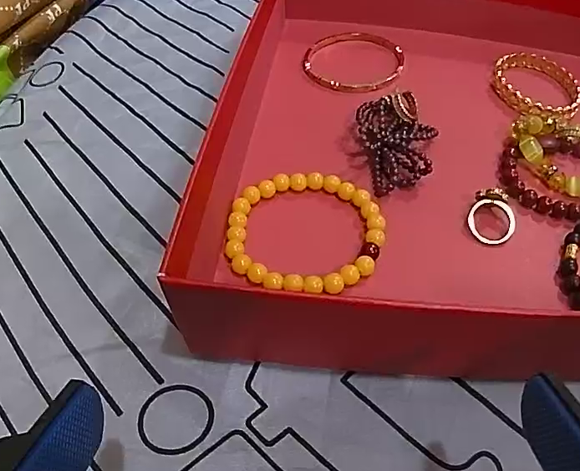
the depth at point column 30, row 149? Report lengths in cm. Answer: Around 24.3 cm.
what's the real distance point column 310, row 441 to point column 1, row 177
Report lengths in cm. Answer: Around 19.5 cm.
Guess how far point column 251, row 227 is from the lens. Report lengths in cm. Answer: Around 20.8 cm.
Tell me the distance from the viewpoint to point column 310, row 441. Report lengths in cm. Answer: Around 15.7 cm.
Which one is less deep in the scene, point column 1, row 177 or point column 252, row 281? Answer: Point column 252, row 281.
